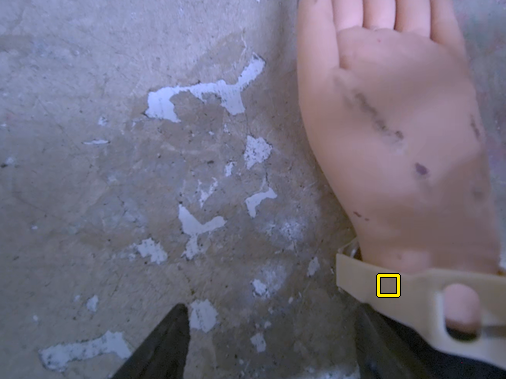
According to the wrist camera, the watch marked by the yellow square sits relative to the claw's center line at 1.9cm up.
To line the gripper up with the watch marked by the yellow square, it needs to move 3.7cm right.
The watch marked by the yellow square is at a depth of 8.5cm.
